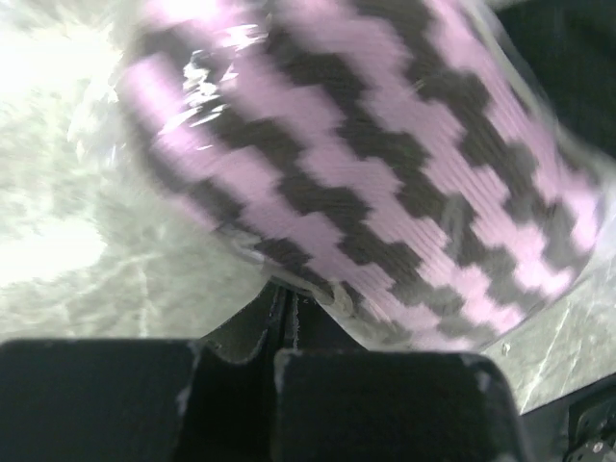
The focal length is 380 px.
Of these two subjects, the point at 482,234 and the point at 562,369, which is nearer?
the point at 482,234

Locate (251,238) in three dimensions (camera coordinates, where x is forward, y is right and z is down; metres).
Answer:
(0.106, -0.015, 0.001)

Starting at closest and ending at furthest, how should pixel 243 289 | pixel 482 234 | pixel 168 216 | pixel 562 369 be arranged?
pixel 482 234, pixel 168 216, pixel 243 289, pixel 562 369

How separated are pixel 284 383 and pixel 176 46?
8.6cm

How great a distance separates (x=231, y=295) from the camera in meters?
0.178

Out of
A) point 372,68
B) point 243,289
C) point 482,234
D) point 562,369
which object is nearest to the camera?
point 372,68

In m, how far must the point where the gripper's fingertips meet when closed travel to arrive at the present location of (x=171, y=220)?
0.057

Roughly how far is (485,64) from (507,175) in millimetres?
31

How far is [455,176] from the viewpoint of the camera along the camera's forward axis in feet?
0.344

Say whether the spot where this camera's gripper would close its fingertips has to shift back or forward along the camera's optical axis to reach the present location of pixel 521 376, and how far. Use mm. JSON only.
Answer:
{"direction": "forward", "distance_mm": 127}

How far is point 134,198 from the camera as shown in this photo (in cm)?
15.1

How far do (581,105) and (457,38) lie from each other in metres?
0.044

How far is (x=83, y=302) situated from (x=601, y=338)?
35.9cm

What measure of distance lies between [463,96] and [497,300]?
7.2cm

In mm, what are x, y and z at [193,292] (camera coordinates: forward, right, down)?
(172, -51, 27)

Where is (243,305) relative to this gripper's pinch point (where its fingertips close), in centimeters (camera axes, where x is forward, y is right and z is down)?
(3.3, -2.5, 1.7)

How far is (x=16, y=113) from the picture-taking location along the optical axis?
13.0cm

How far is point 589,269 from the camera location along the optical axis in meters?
0.262

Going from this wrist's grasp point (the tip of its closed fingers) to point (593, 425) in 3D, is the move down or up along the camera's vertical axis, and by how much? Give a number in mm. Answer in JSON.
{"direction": "down", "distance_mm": 147}

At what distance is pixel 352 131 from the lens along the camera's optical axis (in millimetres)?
97

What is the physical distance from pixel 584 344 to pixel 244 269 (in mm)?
279

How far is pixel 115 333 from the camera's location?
0.166 m

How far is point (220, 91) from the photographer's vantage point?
0.092m

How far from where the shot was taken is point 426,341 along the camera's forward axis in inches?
5.24

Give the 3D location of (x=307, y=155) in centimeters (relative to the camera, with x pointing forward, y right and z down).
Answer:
(9.8, 0.0, -2.0)

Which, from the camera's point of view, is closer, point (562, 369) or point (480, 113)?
point (480, 113)

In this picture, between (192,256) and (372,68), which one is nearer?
(372,68)
